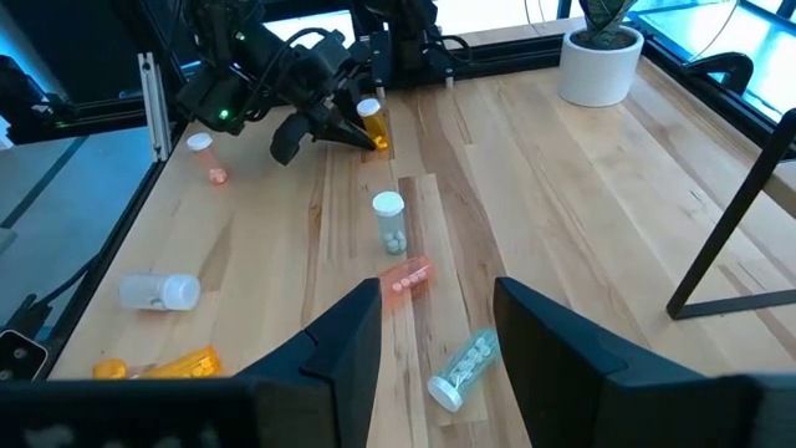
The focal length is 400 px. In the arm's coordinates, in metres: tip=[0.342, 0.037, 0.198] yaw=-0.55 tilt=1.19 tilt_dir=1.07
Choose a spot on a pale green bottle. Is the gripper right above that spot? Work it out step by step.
Pale green bottle: pixel (460, 366)
Going straight down, the gripper lands: below the picture
Offset right in the picture ≈ 0.007 m
Offset up in the picture ≈ 0.077 m
Picture right, in the arm's axes = (cos(yaw), sin(yaw)) = (cos(-0.55), sin(-0.55)) = (0.853, -0.523)
Picture up, in the arm's axes = (-sin(yaw), cos(yaw)) = (0.523, 0.853)
Move = offset right × picture right + offset up × picture up = 0.007 × (0.853, -0.523) + 0.077 × (0.523, 0.853) = (0.046, 0.062) m
Target = tip + move = (0.342, 0.037) + (0.046, 0.062) = (0.388, 0.099) m
Distance to move = √(0.046² + 0.062²) = 0.077 m
Lined up (within 0.02 m)? 0.077 ≥ 0.02, so no
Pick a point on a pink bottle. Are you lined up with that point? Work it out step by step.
Pink bottle: pixel (404, 278)
Going straight down, the gripper lands: below the picture
Offset right in the picture ≈ -0.035 m
Offset up in the picture ≈ 0.168 m
Picture right, in the arm's axes = (cos(yaw), sin(yaw)) = (cos(-0.55), sin(-0.55)) = (0.853, -0.523)
Picture up, in the arm's axes = (-sin(yaw), cos(yaw)) = (0.523, 0.853)
Move = offset right × picture right + offset up × picture up = -0.035 × (0.853, -0.523) + 0.168 × (0.523, 0.853) = (0.058, 0.162) m
Target = tip + move = (0.342, 0.037) + (0.058, 0.162) = (0.400, 0.199) m
Distance to move = √(0.058² + 0.162²) = 0.172 m
Lined up (within 0.02 m)? 0.172 ≥ 0.02, so no
